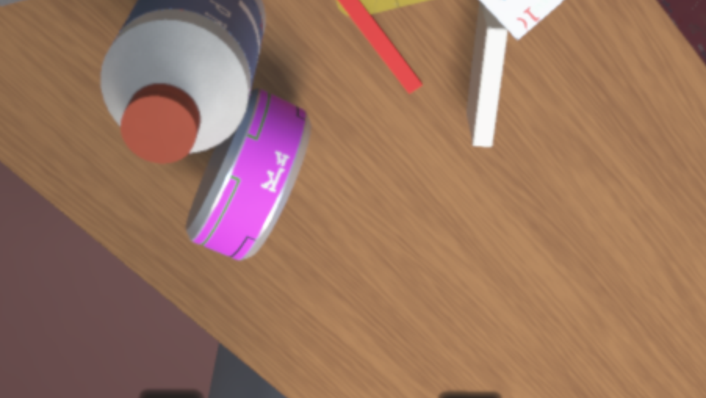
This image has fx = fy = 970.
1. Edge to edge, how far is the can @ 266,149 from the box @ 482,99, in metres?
0.084
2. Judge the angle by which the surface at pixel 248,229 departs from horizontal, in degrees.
6
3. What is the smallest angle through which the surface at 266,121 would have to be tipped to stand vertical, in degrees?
20
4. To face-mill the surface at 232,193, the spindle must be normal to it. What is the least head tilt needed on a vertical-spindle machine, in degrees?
14
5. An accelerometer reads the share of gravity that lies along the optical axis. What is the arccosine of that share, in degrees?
31
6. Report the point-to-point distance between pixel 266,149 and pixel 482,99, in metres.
0.111
